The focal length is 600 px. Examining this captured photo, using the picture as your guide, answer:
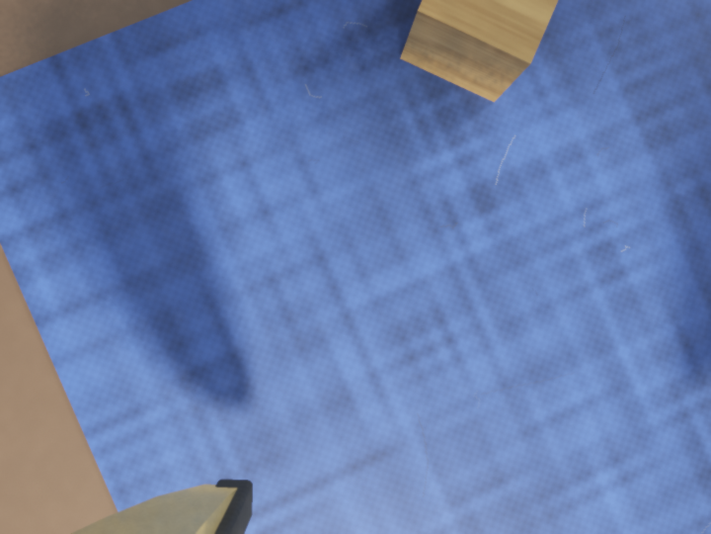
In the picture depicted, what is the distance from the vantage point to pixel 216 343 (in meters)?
0.153

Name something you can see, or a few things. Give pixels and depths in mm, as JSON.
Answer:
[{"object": "cube", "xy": [477, 41], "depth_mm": 133}]

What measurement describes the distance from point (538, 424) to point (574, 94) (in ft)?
0.289

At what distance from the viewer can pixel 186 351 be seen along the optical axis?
6.00 inches

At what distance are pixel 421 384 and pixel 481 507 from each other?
3.5cm

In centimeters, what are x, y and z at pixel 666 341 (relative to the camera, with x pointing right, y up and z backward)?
(8.3, -2.0, -16.1)

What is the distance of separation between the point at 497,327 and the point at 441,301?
0.64 inches

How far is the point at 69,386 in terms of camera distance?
15.0cm

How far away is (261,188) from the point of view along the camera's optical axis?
0.155 meters

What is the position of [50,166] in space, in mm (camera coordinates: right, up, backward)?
(-77, 25, -152)

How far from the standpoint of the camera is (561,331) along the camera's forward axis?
15.9 cm

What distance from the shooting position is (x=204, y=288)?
15.3 cm

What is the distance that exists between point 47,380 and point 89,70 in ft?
0.258

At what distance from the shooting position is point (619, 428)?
15.9 centimetres

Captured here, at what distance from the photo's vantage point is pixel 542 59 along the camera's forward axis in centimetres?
16.1
